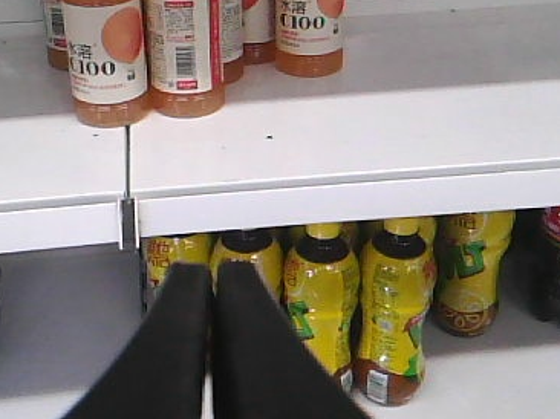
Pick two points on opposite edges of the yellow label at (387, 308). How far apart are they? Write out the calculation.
Actual size ≈ 5.4 cm
Edge pixels: (362, 306), (424, 313)
Apparent size = √((424 - 362)² + (313 - 306)²) = 62 px
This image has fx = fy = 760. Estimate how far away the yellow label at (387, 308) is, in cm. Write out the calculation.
Distance from the camera = focal length × actual size / apparent size = 760 × 5.4 / 62 = 66.2 cm
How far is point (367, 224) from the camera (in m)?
0.69
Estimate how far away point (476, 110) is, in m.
0.63
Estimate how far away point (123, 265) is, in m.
0.94
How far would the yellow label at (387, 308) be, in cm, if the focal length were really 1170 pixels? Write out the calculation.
Distance from the camera = focal length × actual size / apparent size = 1170 × 5.4 / 62 = 101.9 cm
